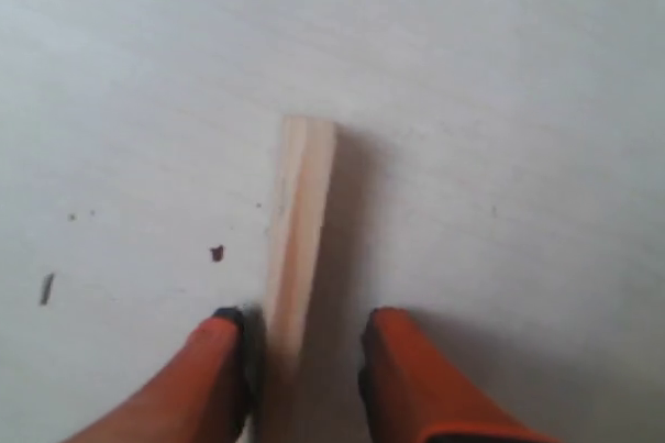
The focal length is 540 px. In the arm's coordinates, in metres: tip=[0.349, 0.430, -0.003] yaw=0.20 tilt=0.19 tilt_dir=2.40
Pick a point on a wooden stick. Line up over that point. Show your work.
Wooden stick: pixel (309, 137)
Where the gripper would land: (309, 348)
Error right in the picture ~ 0.001 m
Error up in the picture ~ 0.048 m
Picture right, in the arm's axes = (cos(yaw), sin(yaw)) = (cos(0.20), sin(0.20)) = (0.980, 0.199)
Picture up, in the arm's axes = (-sin(yaw), cos(yaw)) = (-0.199, 0.980)
Move = error right * picture right + error up * picture up = 0.001 * (0.980, 0.199) + 0.048 * (-0.199, 0.980) = (-0.009, 0.047) m
Target = tip + move = (0.349, 0.430) + (-0.009, 0.047) = (0.340, 0.477) m
Length of the move = sqrt((-0.009)**2 + 0.047**2) = 0.048 m
Lined up before moving (within 0.02 m)? 0.048 >= 0.02, so no
